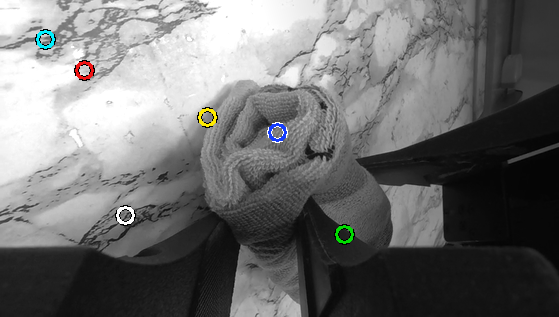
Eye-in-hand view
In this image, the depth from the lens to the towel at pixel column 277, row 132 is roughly 0.101 meters.
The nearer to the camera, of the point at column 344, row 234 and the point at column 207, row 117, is the point at column 344, row 234.
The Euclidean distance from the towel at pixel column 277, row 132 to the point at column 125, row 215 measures 0.070 meters.
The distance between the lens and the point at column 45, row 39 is 0.090 meters.
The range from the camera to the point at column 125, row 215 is 0.114 meters.
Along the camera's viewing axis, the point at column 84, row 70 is 0.098 meters out.
